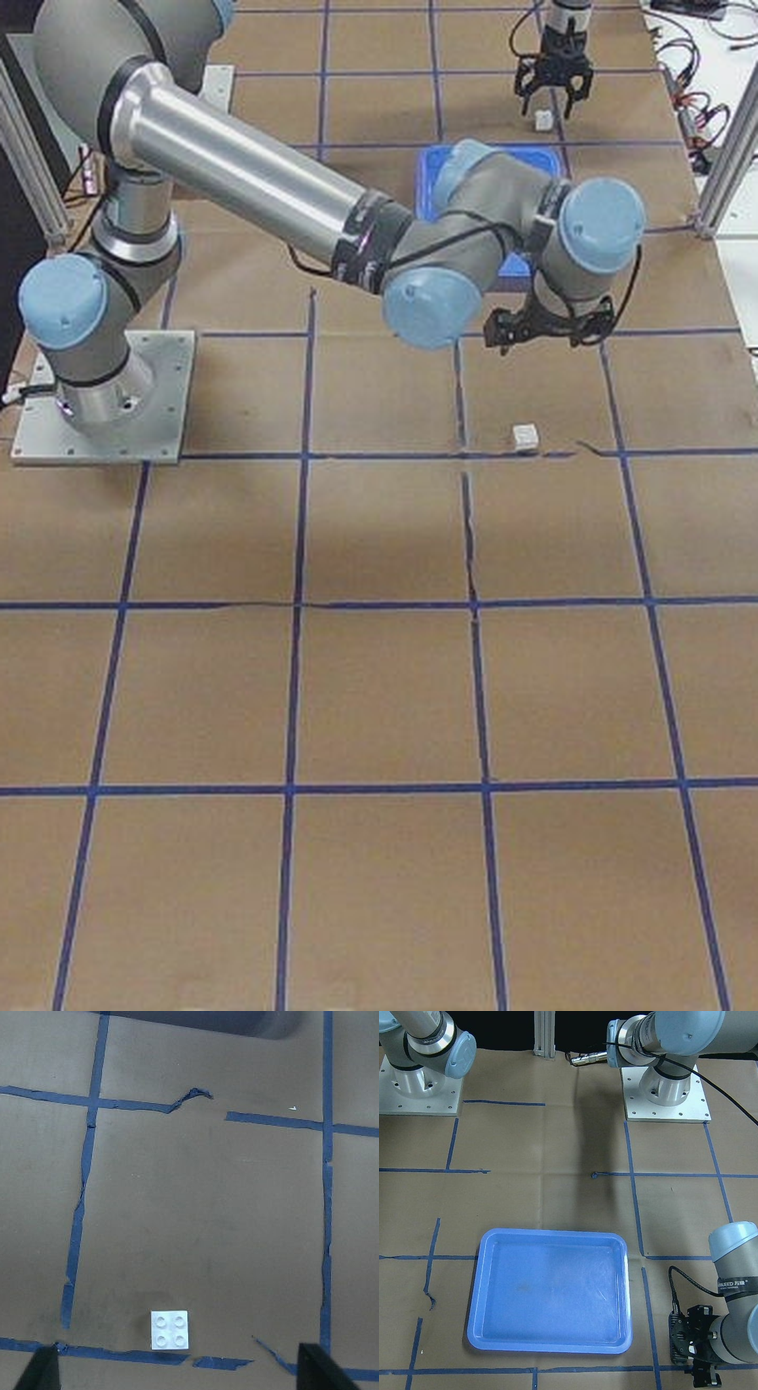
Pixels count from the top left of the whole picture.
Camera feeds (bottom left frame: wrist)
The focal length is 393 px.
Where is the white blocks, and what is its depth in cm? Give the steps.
Location: (172, 1328)
Endpoints: (150, 1330), (188, 1330)
Apparent size = 188 - 150 = 38 px
True size: about 3.3 cm
Depth = focal length * true size / apparent size = 393 * 3.3 / 38 = 34.1 cm
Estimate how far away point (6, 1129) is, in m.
0.385
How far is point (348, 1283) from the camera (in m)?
0.369
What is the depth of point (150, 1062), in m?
0.403
